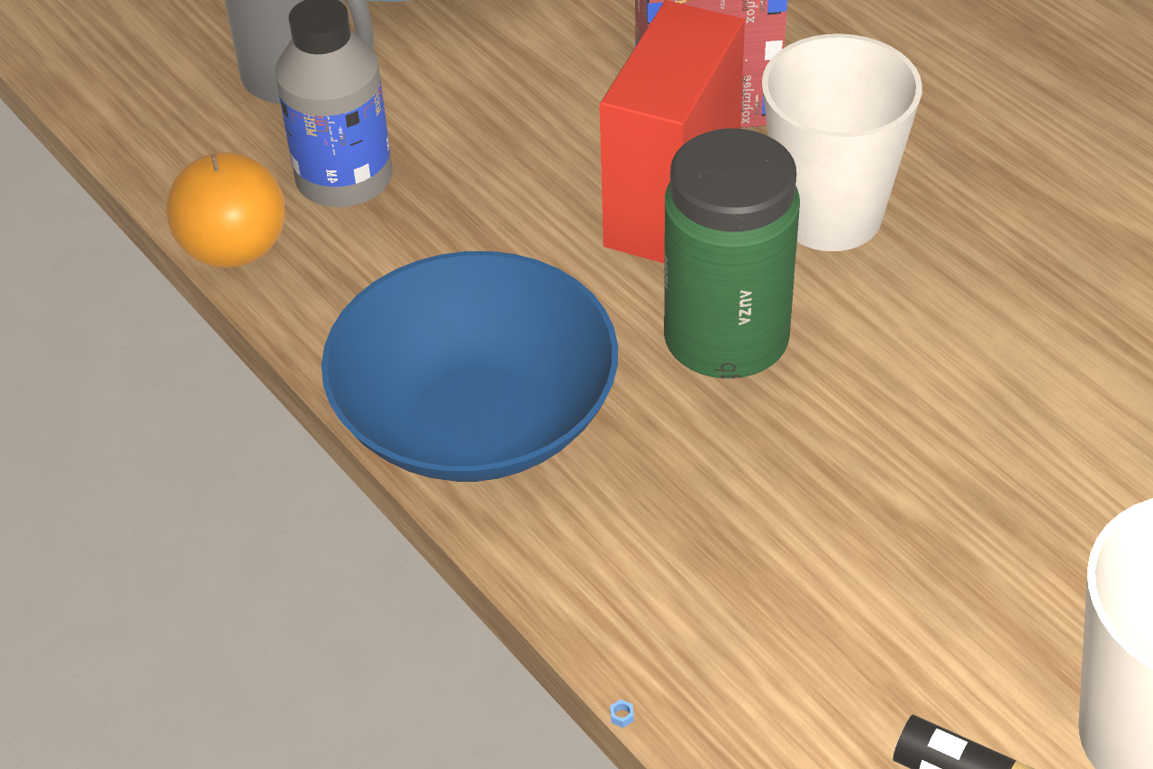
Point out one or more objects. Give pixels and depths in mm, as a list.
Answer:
- cup (842, 103): 1014 mm
- bottle (332, 107): 996 mm

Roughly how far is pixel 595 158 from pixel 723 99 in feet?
0.330

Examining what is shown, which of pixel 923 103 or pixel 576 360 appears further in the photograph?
pixel 923 103

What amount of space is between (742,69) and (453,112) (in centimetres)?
17.7

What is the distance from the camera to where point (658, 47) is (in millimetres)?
973

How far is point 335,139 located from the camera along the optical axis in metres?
1.011

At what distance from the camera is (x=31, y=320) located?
82.02 inches

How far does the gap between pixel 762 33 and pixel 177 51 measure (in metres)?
0.349

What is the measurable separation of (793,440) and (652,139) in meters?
0.162

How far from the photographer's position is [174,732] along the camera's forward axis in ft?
5.708

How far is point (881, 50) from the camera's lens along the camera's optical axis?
985 mm

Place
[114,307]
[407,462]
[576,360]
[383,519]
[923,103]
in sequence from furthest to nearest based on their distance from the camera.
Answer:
[114,307] → [383,519] → [923,103] → [576,360] → [407,462]

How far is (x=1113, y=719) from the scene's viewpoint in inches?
30.12

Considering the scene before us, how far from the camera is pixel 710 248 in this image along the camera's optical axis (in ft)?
2.906

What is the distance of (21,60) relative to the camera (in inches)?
44.80

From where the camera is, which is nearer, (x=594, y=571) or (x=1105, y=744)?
(x=1105, y=744)

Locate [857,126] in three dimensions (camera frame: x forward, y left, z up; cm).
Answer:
(102.0, -14.7, 13.5)

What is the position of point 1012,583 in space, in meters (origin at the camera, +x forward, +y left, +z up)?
(0.872, -0.195, -0.089)
